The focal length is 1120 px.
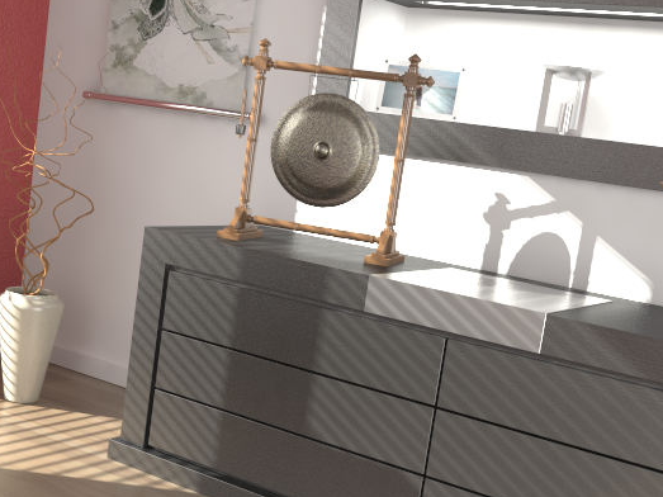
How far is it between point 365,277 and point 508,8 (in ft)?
3.22

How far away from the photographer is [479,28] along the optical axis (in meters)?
3.18

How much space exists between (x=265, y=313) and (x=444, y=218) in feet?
2.06

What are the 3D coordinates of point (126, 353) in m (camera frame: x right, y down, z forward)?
(-0.66, 0.34, 3.56)

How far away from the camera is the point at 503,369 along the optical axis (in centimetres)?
229

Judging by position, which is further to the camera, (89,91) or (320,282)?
(89,91)

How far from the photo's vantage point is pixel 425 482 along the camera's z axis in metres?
2.39

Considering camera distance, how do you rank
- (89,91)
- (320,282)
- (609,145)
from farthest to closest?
(89,91), (609,145), (320,282)

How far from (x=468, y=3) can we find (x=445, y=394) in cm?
116

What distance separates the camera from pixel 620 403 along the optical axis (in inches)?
85.4

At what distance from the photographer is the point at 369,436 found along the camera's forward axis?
8.05 feet

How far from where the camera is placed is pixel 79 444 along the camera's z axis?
9.55ft

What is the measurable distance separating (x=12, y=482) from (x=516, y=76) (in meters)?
1.70

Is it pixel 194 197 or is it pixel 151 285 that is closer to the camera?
pixel 151 285

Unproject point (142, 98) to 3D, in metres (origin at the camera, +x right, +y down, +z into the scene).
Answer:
(-0.59, -0.47, 3.47)

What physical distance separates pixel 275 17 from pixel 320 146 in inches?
26.0

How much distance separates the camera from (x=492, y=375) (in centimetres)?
230

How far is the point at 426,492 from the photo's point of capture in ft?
7.83

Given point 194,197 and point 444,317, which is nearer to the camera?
point 444,317

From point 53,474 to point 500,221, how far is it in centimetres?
127

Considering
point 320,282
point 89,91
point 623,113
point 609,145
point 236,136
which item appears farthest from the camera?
point 89,91

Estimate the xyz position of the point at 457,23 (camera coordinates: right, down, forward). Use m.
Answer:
(0.35, -0.63, 3.22)

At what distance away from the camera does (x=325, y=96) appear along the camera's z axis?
2.75m
